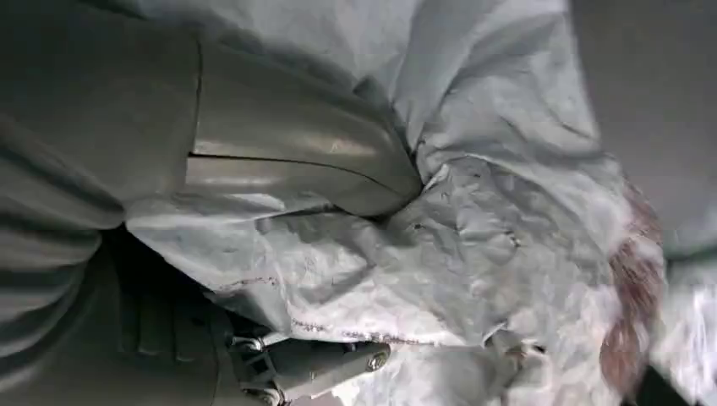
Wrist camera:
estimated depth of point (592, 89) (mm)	181
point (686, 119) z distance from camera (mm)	210
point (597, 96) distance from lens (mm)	185
